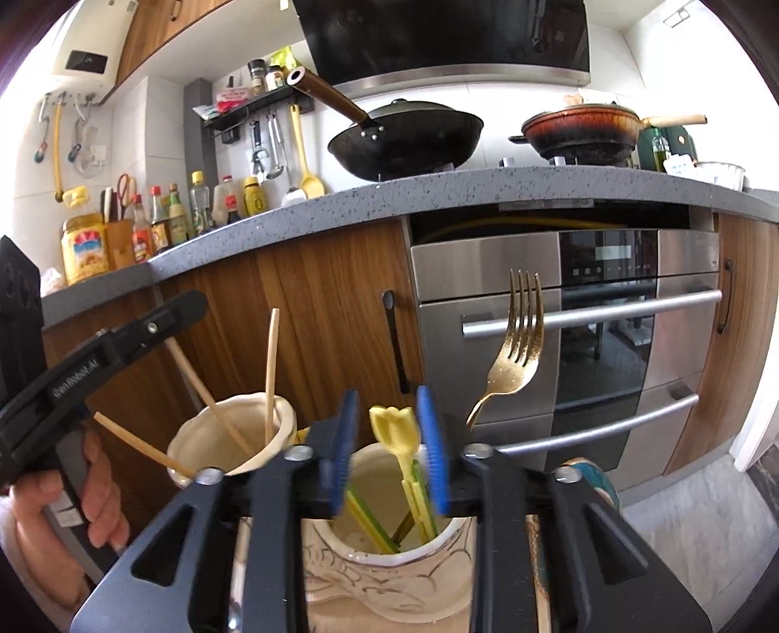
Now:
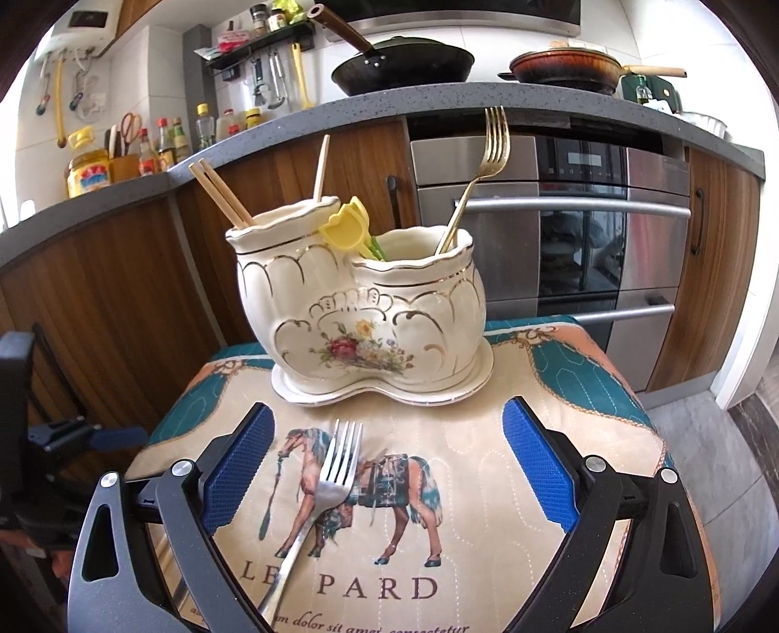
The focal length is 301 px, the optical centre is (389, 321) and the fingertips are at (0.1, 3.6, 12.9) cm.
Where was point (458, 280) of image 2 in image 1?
[447, 555]
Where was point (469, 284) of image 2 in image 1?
[460, 553]
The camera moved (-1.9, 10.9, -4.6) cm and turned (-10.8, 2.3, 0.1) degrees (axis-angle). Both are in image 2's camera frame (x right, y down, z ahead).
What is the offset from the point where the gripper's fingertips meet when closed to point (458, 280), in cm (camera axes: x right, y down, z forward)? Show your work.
Match in image 1: (447, 555)
Lens distortion: too large to triangulate
Depth by eye ≈ 16.9 cm
Right of the camera ≈ 4.0 cm
Down from the camera ≈ -2.4 cm
From the fingertips = (right, down, depth) - fingertips = (4.0, -2.4, 16.9) - (0.1, 3.6, 12.9) = (3.9, -6.0, 4.0) cm
Would the fingertips close on that exact spot? no
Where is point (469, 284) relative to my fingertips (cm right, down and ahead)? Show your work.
Match in image 1: (460, 553)
Lens distortion: too large to triangulate
Depth by eye ≈ 17.4 cm
Right of the camera = (x - centre x) × depth / focal length = (469 - 389) × 17.4 / 301 = 4.6 cm
Down from the camera = (y - centre y) × depth / focal length = (284 - 321) × 17.4 / 301 = -2.1 cm
From the fingertips = (right, down, depth) - fingertips = (4.6, -2.1, 17.4) - (0.1, 3.6, 12.9) = (4.5, -5.7, 4.5) cm
Would the fingertips close on that exact spot? no
